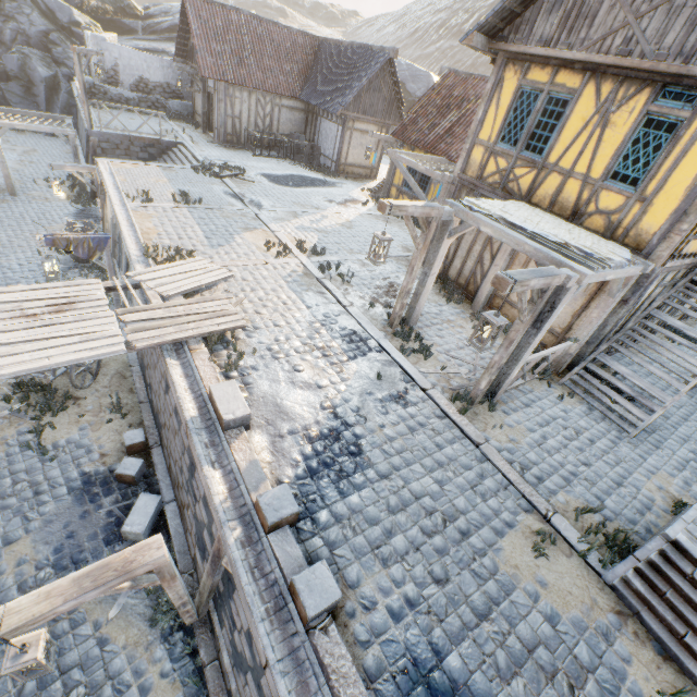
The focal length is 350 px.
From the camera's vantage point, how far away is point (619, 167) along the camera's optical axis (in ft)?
24.0

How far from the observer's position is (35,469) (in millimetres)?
7348

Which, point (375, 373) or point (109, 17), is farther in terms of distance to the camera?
point (109, 17)

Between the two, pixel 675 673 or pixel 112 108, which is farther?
pixel 112 108

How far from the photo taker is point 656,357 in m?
8.09

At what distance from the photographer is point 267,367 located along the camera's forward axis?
6578mm

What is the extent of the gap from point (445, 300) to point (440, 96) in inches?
424

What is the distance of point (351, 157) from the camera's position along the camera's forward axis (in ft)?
65.3

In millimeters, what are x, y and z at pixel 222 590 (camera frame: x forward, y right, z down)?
(5129, -1851, 3566)

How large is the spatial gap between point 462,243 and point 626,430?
651 centimetres

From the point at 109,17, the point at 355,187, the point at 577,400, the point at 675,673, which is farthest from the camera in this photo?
the point at 109,17

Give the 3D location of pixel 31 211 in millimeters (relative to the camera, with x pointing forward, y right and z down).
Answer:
(15648, -14255, -6137)

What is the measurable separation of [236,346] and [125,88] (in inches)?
953

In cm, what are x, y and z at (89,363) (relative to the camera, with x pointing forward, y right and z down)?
(902, -669, 38)

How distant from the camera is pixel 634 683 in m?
3.95

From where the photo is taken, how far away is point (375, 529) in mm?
4645

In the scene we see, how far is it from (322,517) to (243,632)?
181 cm

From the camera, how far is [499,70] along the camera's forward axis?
8914 millimetres

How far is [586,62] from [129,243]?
439 inches

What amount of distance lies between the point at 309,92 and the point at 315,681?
2421cm

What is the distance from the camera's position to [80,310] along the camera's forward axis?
6266 mm

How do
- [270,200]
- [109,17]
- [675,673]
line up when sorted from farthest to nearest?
[109,17] → [270,200] → [675,673]

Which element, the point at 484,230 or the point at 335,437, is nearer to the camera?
the point at 335,437
